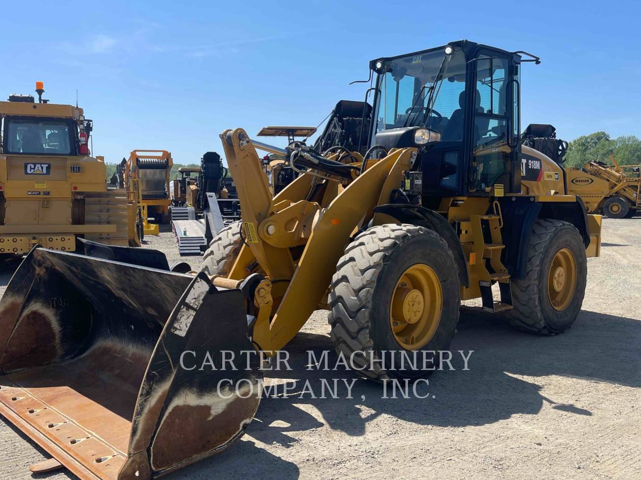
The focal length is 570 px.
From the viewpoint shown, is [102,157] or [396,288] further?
[102,157]

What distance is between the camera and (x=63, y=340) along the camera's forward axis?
453 cm

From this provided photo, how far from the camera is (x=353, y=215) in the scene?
4761 millimetres

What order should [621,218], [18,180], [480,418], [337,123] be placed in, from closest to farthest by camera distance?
[480,418] < [337,123] < [18,180] < [621,218]

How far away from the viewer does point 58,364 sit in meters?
4.46

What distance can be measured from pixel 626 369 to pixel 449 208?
219cm

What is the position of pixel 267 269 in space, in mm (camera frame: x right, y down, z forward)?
(-444, 252, 4804)

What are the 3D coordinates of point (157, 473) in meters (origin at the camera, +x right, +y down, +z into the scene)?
(-0.84, 1.21, 2.94)

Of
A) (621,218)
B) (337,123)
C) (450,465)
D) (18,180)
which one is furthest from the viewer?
(621,218)

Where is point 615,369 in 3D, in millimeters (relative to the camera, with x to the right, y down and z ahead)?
(2663, 1173, 5192)

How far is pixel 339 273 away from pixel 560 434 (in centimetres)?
181

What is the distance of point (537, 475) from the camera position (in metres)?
3.18

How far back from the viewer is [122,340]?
4.33 m

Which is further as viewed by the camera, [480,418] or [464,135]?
[464,135]

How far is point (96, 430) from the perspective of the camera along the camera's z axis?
3359 mm

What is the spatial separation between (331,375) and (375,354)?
677 millimetres

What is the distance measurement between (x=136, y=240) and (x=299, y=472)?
34.5ft

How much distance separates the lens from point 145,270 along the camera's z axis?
3658 mm

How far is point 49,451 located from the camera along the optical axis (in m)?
3.15

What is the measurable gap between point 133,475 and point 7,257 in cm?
955

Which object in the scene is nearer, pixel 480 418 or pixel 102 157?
pixel 480 418

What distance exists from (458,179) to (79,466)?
4.21 metres

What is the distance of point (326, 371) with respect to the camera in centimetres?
480
